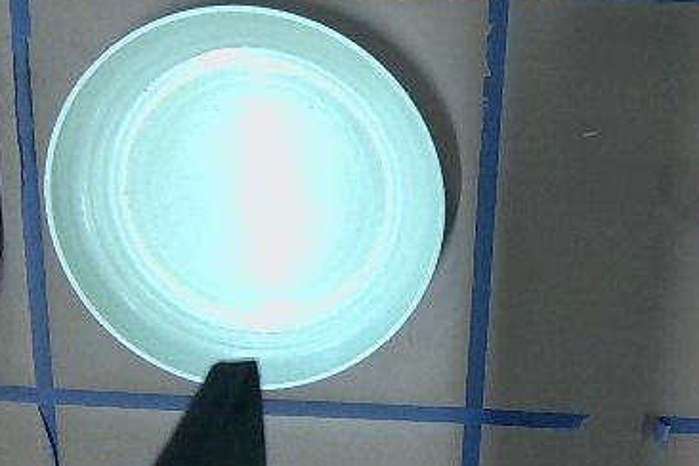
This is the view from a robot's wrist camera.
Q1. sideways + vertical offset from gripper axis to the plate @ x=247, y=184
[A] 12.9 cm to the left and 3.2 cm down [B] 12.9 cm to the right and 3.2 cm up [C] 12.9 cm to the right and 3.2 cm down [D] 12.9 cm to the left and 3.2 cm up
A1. [A] 12.9 cm to the left and 3.2 cm down

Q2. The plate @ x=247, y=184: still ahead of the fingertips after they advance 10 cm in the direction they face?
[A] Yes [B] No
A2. [A] Yes

